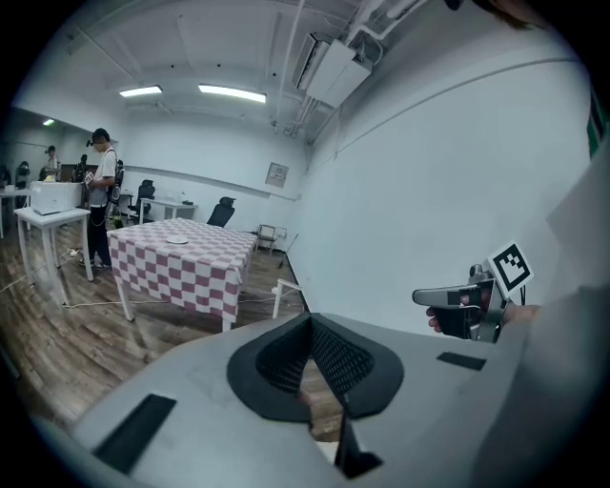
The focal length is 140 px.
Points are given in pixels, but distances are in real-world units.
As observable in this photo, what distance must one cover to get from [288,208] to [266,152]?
1.521 metres

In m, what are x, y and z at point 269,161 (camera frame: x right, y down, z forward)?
(-0.960, -2.026, 3.197)

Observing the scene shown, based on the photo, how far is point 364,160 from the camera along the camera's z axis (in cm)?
122.6

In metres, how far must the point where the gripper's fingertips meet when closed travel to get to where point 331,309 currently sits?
1.294

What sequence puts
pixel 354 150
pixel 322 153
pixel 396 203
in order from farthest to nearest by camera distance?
pixel 322 153 > pixel 354 150 > pixel 396 203

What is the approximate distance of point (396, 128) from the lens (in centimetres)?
84.2

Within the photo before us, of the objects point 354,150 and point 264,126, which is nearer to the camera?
point 354,150

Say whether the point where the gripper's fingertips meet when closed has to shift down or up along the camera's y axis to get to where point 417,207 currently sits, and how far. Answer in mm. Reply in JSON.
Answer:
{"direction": "up", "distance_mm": 258}

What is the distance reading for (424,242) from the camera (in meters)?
0.616

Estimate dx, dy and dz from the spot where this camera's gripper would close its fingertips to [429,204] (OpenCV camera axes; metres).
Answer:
(0.624, -0.260, 0.502)

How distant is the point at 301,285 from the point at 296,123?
10.683 feet

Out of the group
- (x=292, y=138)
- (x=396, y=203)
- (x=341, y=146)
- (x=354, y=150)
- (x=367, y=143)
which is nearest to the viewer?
(x=396, y=203)

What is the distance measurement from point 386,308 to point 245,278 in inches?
61.91

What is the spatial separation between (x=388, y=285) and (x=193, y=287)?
1.137 meters

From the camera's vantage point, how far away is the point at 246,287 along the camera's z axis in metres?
1.831

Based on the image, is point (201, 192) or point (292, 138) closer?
point (201, 192)

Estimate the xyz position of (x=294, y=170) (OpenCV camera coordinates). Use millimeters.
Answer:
(-342, -1886, 3436)

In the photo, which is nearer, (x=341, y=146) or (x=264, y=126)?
(x=341, y=146)

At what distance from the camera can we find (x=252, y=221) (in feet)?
11.349

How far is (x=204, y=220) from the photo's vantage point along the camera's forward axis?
3.087 m

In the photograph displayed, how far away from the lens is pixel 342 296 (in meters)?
1.161

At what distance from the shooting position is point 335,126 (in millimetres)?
2166

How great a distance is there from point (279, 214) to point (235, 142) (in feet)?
6.941

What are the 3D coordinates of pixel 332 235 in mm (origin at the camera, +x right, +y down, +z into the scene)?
(261, -88, 1572)

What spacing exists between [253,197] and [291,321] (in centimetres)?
369.8

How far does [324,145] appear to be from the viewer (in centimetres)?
254.0

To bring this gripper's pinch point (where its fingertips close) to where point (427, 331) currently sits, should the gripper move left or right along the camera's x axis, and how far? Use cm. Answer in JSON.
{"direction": "right", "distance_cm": 53.9}
